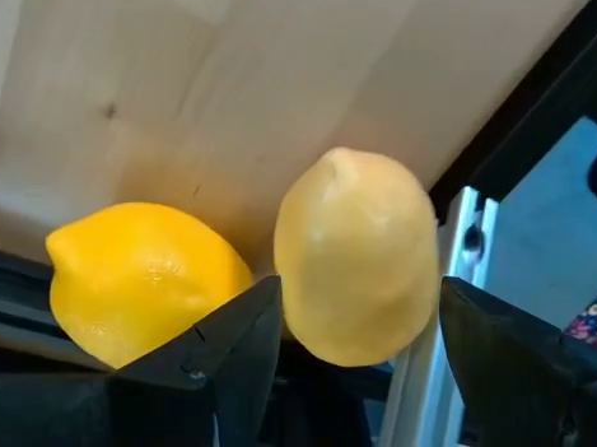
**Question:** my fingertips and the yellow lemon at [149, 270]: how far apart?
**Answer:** 61mm

